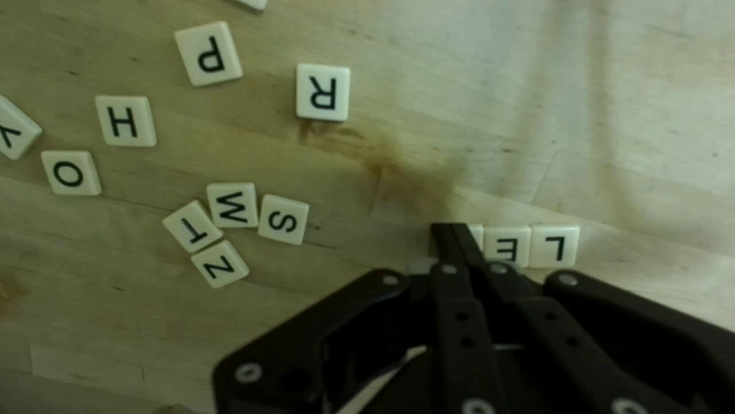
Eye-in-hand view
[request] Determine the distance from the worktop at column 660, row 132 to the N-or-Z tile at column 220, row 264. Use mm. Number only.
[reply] 181
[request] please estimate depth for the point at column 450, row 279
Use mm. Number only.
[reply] 121
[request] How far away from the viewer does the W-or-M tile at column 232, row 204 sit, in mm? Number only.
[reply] 171
